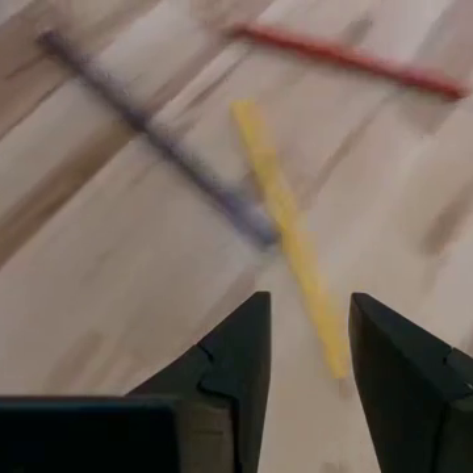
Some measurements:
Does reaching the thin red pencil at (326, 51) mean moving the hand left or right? right
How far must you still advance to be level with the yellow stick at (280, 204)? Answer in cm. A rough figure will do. 14 centimetres
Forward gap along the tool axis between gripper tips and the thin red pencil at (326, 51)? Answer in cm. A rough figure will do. 20 centimetres
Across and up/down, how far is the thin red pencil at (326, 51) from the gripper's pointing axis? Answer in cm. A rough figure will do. right 2 centimetres and up 8 centimetres
